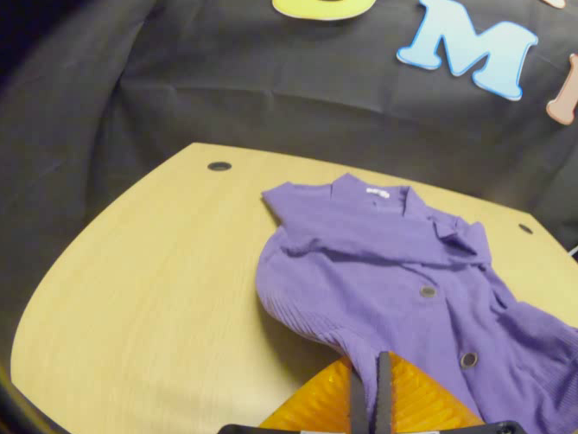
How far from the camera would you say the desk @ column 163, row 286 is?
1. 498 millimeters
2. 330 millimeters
2
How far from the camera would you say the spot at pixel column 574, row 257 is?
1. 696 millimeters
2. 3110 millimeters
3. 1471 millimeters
1
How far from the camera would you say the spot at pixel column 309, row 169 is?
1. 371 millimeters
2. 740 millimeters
2
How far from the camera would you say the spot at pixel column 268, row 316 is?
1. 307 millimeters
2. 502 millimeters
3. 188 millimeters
1
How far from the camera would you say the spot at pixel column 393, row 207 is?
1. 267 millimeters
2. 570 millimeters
2
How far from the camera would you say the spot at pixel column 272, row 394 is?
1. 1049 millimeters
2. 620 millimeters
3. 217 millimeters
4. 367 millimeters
3
